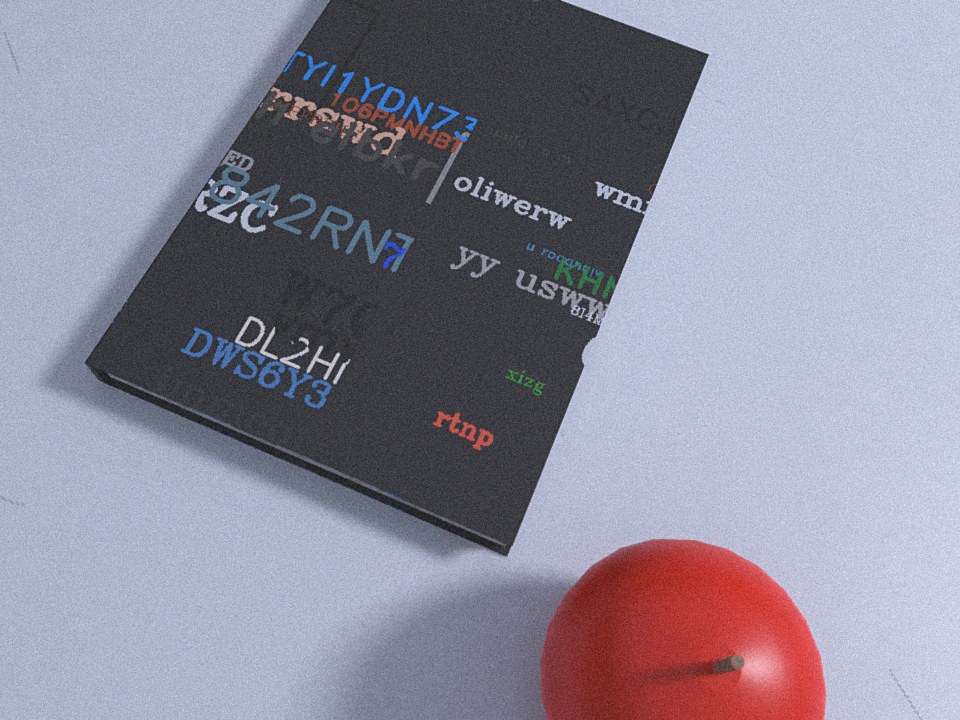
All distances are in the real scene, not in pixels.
The segment joining the spot at pixel x=766, y=256 and the spot at pixel x=388, y=151 has a length of 12 cm.
The camera's distance to the spot at pixel x=425, y=41 comes out to 28 cm.
The distance between the lens and the spot at pixel x=461, y=260 is 25 cm.
As the crow flies, the spot at pixel x=425, y=41 to the spot at pixel x=498, y=276 is 9 cm.
